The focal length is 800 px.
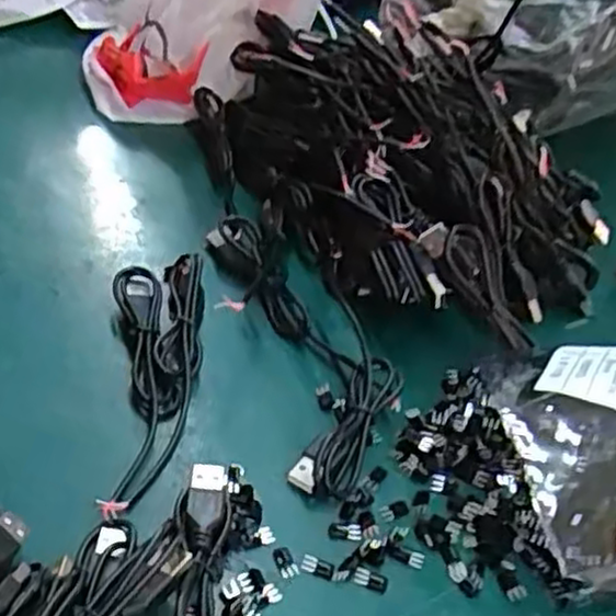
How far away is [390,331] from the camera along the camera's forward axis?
1.372 ft

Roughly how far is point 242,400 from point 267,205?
12.1cm

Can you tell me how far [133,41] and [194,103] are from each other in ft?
0.190

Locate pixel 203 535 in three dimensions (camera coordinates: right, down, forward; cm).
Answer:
(-3.8, 8.2, 27.8)

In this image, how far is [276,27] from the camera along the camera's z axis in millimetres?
490

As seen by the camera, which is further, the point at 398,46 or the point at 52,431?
the point at 398,46

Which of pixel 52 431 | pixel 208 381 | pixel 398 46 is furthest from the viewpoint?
pixel 398 46

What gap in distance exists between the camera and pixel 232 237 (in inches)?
16.19

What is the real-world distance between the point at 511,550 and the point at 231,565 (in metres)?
0.112

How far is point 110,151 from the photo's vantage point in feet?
1.573

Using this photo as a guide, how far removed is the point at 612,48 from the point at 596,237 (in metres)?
0.108

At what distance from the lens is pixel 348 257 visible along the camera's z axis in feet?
1.329

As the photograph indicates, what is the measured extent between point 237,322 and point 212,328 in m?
0.013

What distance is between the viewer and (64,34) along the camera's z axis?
22.02 inches

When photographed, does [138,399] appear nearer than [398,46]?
Yes

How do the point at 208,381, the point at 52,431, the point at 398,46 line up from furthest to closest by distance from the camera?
1. the point at 398,46
2. the point at 208,381
3. the point at 52,431

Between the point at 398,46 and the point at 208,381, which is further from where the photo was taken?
the point at 398,46

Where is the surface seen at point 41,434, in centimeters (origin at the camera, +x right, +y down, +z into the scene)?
(-11.5, 5.4, 32.7)

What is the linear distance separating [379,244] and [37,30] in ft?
1.050

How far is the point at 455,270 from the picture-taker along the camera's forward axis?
0.386 metres

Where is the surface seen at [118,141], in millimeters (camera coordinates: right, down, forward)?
(-117, -101, 488)

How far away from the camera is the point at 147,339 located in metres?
0.354

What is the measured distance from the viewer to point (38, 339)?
1.177ft
